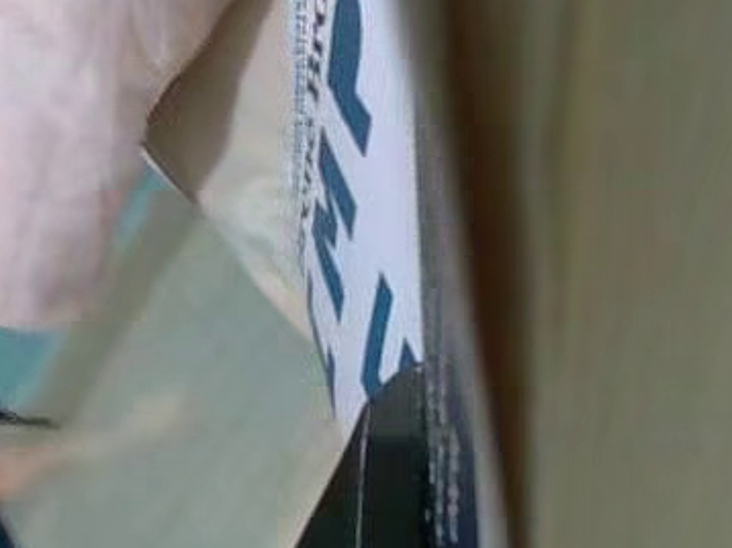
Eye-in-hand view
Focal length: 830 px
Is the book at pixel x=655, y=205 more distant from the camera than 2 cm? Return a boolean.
true
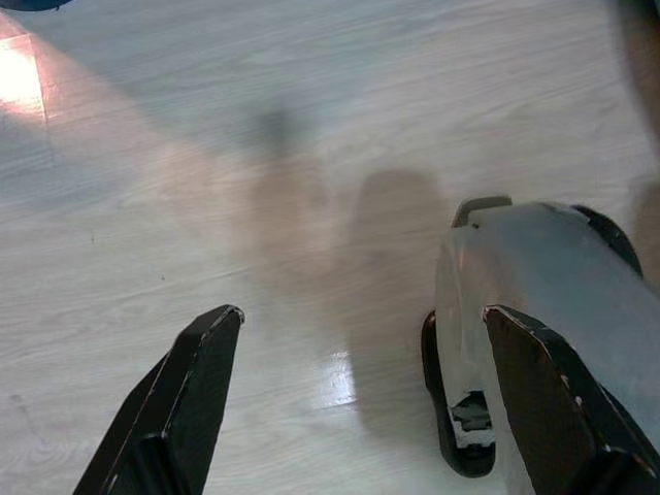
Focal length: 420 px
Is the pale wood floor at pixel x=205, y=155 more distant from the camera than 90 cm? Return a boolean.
false
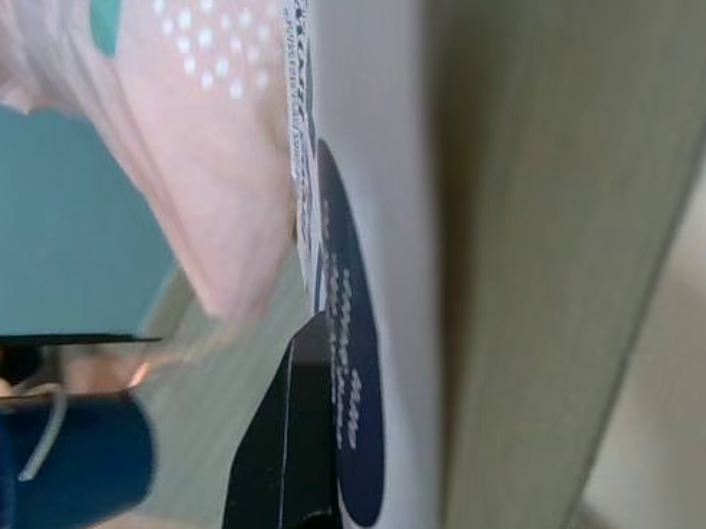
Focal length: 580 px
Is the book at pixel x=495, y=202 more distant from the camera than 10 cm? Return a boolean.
false
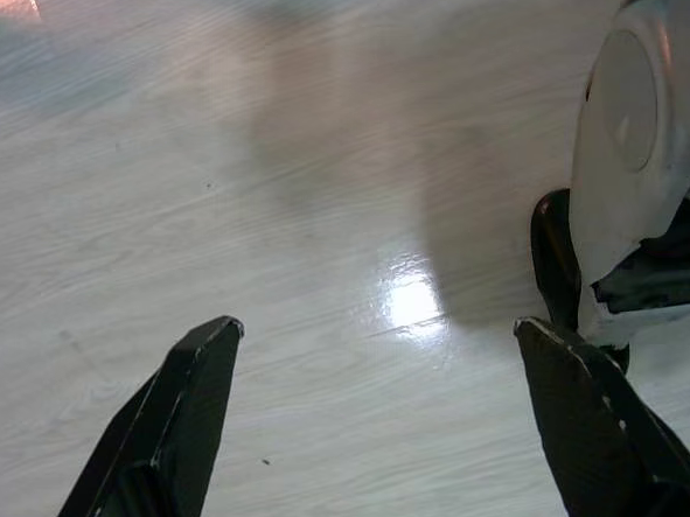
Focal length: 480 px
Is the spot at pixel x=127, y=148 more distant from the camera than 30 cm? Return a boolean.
true
